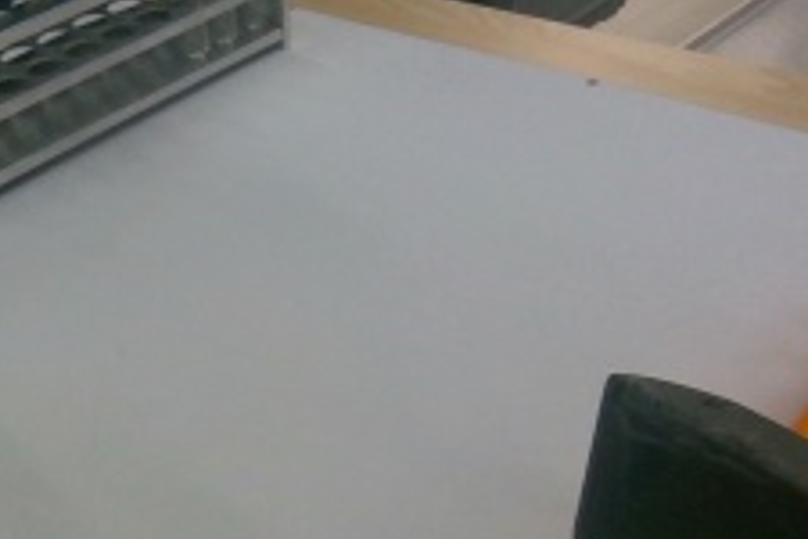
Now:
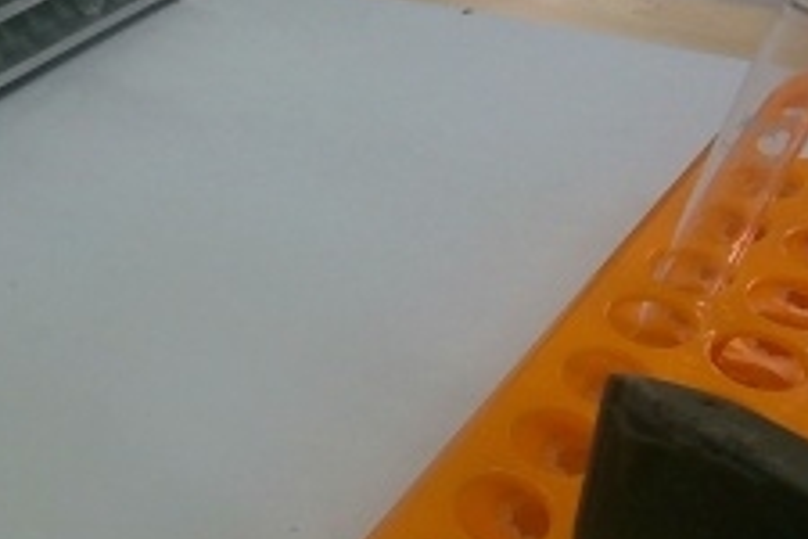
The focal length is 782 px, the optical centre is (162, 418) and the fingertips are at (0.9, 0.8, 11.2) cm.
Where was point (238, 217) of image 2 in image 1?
[359, 298]
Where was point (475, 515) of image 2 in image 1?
out of view
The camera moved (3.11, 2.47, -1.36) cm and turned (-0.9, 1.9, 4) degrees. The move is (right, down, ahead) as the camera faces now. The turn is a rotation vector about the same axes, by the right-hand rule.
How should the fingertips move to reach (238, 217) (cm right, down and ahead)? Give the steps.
In image 1: (359, 298)
Lens distortion: small
With the camera's turn undone = (359, 298) rotated by (0.9, -1.9, -4) degrees = (323, 274)
Parallax in x = 323 − 238 = 85 px
Pixels from centre = 323 − 162 = 161 px
Depth = (focal length × move right − pixels from centre × move ahead) / parallax = (782 × 3.11 − 161 × (-1.36)) / 85 = (2432.02 − (-218.96)) / 85 = 2650.98 / 85 = 31.2 cm
Right of the camera = (x − centre x) × depth / focal length = (238 − 162) × 31.2 / 782 = 3.0 cm
Down from the camera = (y − centre y) × depth / focal length = (217 − 418) × 31.2 / 782 = -8.0 cm
From the fingertips = (right, down, depth) − fingertips = (3.0, -8.0, 31.2) − (0.9, 0.8, 11.2) = (2.1, -8.8, 20.0) cm
Between the fingers? no
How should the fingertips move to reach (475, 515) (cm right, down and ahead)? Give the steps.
In image 1: out of view, so can't triangulate
Depth ≈ 15.8 cm
Right of the camera = (x − centre x) × depth / focal length = (475 − 162) × 15.8 / 782 = 6.3 cm
Down from the camera = (y − centre y) × depth / focal length = (515 − 418) × 15.8 / 782 = 2.0 cm
From the fingertips = (right, down, depth) − fingertips = (6.3, 2.0, 15.8) − (0.9, 0.8, 11.2) = (5.4, 1.2, 4.6) cm
Between the fingers? no
